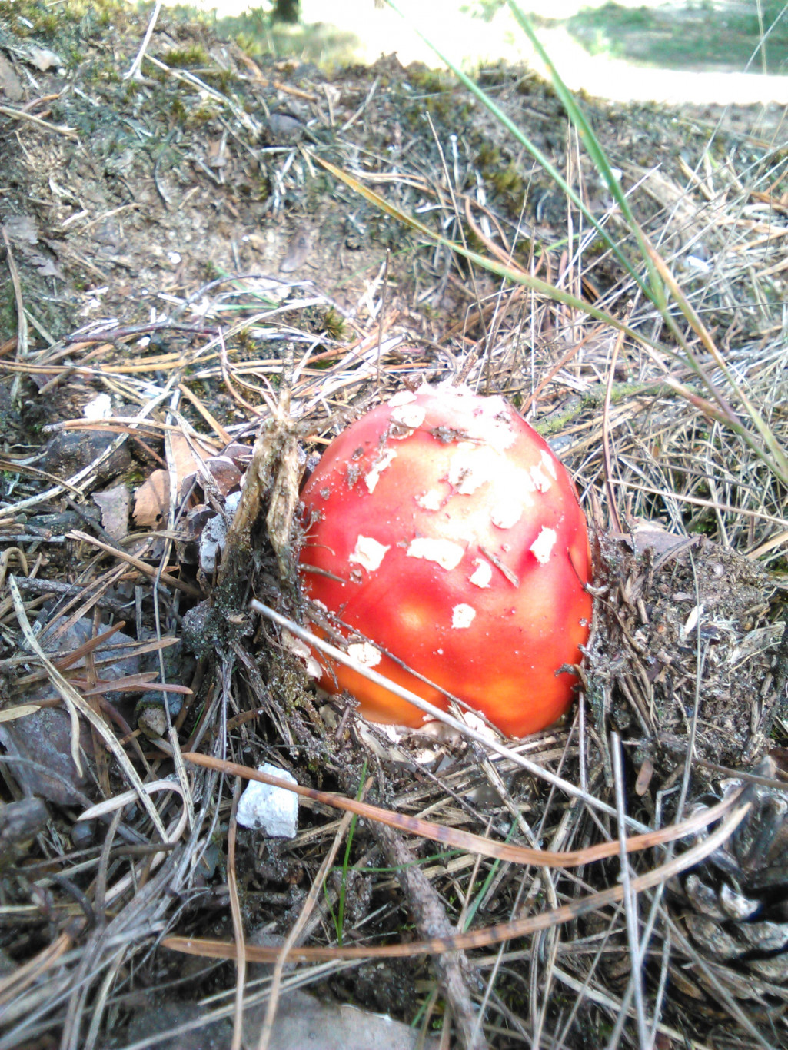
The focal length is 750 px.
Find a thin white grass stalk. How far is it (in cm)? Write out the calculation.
Position in the image: (438, 712)
Endpoints: (252, 605), (650, 829)
Span in the image = sqrt((650 - 252)^2 + (829 - 605)^2) = 457 px
Real span: about 6.8 cm
Distance from the camera = focal length * real span / span in the image = 750 * 6.8 / 457 = 11.2 cm
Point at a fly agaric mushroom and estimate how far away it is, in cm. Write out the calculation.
Position in the image: (449, 559)
Endpoints: (395, 395), (512, 735)
Span in the image = sqrt((512 - 395)^2 + (735 - 395)^2) = 360 px
Real span: about 6.5 cm
Distance from the camera = focal length * real span / span in the image = 750 * 6.5 / 360 = 13.5 cm
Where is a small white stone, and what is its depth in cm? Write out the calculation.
Position in the image: (270, 805)
Endpoints: (263, 765), (275, 837)
Span in the image = sqrt((275 - 263)^2 + (837 - 765)^2) = 73 px
Real span: about 1.3 cm
Distance from the camera = focal length * real span / span in the image = 750 * 1.3 / 73 = 13.4 cm
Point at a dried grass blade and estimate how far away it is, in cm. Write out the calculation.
Position in the image: (490, 930)
Endpoints: (166, 947), (746, 812)
Span in the image = sqrt((746 - 166)^2 + (947 - 812)^2) = 596 px
Real span: about 8.7 cm
Distance from the camera = focal length * real span / span in the image = 750 * 8.7 / 596 = 10.9 cm
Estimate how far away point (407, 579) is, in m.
0.131
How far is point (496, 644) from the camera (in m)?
0.133
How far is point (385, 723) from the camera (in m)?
0.141
